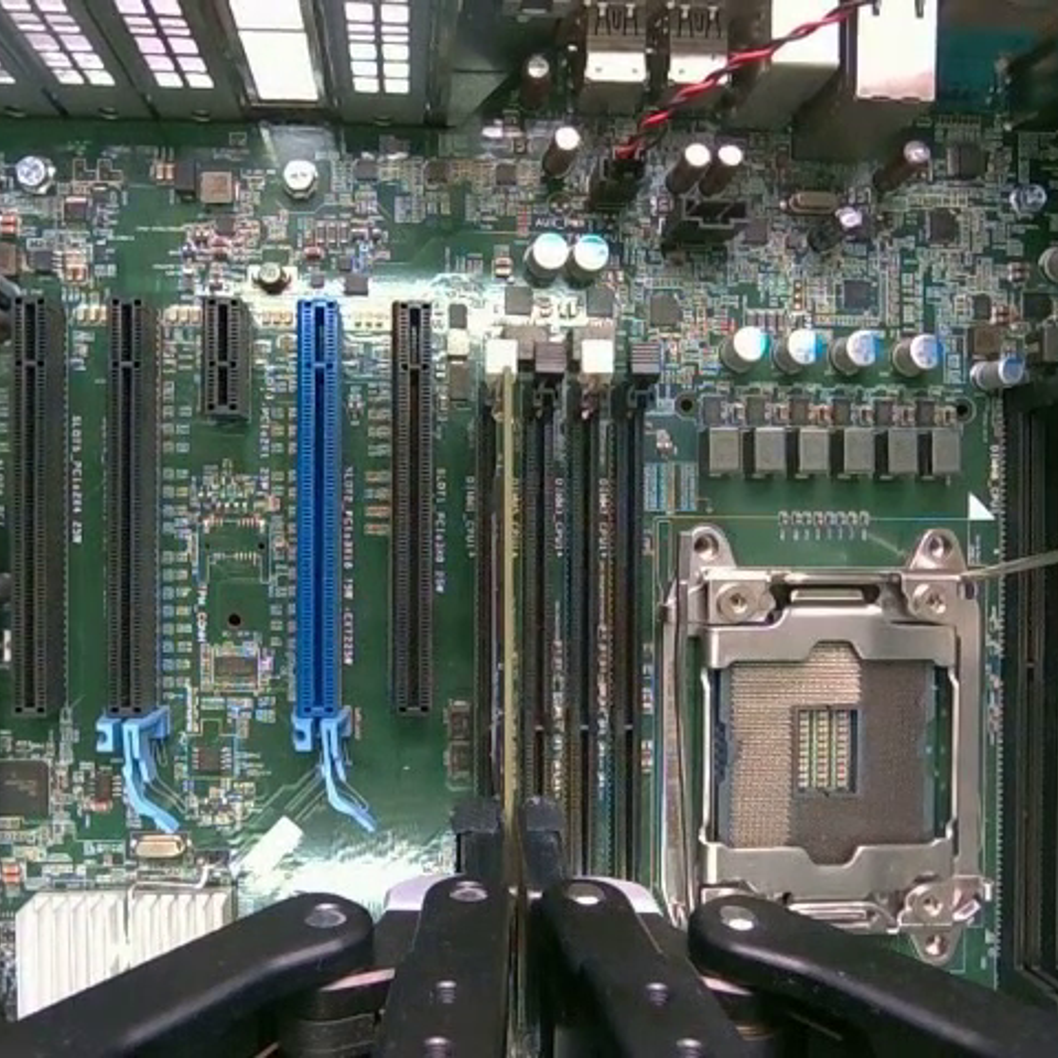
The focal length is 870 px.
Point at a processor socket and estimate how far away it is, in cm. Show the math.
Pixel: (821, 688)
Opposite edges: (664, 745), (979, 745)
Size in the image = 979 - 664 = 315 px
Physical size ~ 7.6 cm
Distance = focal length * physical size / size in the image = 870 * 7.6 / 315 = 21.0 cm
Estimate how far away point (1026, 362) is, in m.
0.204
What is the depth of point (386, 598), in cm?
19.7
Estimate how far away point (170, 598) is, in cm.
19.5
